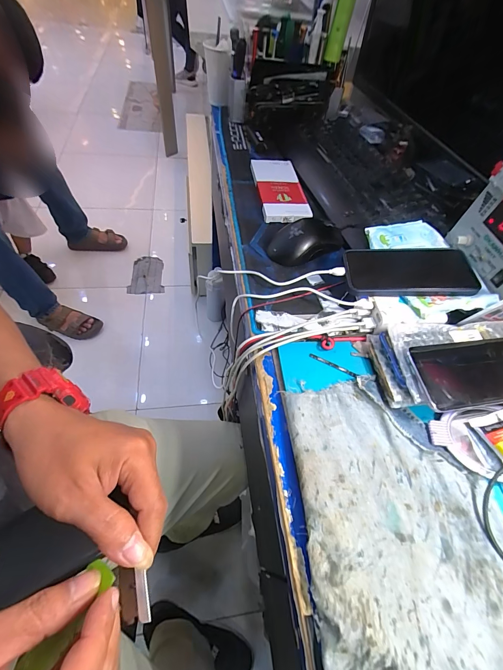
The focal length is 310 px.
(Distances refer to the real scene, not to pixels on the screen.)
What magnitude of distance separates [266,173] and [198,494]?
0.607 meters

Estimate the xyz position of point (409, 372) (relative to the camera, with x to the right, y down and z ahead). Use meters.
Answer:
(0.169, 0.041, 0.328)

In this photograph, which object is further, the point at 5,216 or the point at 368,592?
the point at 5,216

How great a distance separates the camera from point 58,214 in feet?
4.771

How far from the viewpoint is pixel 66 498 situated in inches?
7.71

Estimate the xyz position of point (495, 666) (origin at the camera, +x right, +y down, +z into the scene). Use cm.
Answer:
(17.8, 24.3, 22.4)

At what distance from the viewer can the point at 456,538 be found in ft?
0.898

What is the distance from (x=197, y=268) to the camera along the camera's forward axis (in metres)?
1.369

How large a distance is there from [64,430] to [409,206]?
1.917 ft

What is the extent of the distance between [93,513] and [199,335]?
123.6cm

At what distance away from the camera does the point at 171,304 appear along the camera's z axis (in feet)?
4.823

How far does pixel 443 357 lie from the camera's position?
1.441 ft

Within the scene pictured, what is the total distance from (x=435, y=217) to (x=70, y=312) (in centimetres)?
132.4

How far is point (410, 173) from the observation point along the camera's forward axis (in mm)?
646

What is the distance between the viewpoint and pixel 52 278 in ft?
4.749

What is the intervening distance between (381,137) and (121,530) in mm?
853

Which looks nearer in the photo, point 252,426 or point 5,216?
point 252,426

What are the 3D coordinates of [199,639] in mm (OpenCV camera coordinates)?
(-116, 680, 685)

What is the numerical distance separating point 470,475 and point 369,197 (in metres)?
0.452

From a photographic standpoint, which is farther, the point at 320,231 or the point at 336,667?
the point at 320,231

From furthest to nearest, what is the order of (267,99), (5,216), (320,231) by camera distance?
(5,216) > (267,99) > (320,231)

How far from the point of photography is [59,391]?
0.837 feet

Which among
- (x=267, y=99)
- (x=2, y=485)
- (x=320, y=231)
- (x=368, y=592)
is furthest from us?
(x=267, y=99)
